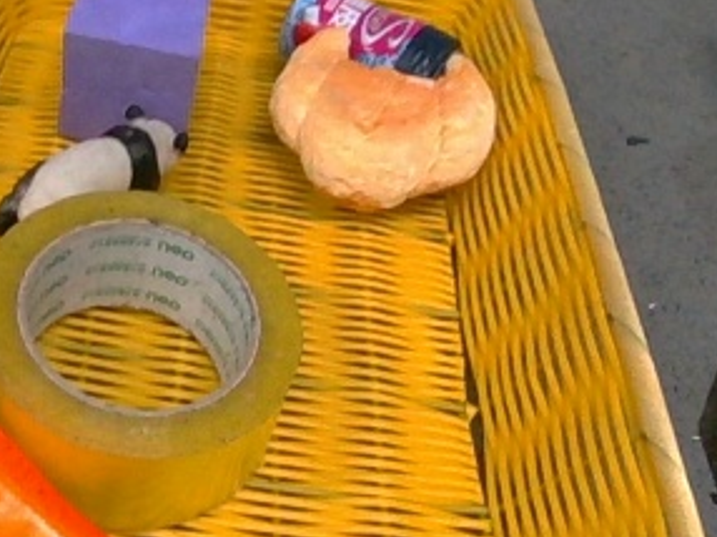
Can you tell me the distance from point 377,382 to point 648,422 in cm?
10.2

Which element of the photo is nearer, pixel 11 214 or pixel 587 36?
pixel 11 214

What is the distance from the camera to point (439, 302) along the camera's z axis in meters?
0.43

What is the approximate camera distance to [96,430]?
0.29 m

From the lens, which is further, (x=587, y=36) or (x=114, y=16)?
(x=587, y=36)

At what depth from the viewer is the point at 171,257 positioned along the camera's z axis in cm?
36.4

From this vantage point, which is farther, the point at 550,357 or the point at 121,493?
the point at 550,357

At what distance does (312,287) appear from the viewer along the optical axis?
421 mm

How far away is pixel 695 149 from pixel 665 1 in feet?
0.47

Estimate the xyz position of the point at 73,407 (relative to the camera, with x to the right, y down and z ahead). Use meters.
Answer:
(-0.086, 0.042, 0.297)

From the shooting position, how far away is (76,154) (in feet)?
1.25

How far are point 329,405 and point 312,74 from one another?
144 millimetres

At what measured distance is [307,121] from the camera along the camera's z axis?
1.392ft

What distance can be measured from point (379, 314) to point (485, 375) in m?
0.05

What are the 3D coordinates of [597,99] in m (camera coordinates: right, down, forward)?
(0.127, -0.093, 0.568)

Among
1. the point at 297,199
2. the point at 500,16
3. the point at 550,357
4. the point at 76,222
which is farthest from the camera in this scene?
the point at 500,16

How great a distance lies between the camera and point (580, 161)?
0.41 meters

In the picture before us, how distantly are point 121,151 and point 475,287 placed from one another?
15.6 cm

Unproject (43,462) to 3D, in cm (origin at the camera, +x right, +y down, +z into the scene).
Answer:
(-9.6, 6.0, 30.0)

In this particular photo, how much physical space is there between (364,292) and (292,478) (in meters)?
0.09

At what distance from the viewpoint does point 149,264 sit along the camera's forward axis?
1.208ft

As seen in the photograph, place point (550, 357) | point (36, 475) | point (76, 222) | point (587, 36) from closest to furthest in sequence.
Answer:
1. point (36, 475)
2. point (76, 222)
3. point (550, 357)
4. point (587, 36)

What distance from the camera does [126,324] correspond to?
387 mm
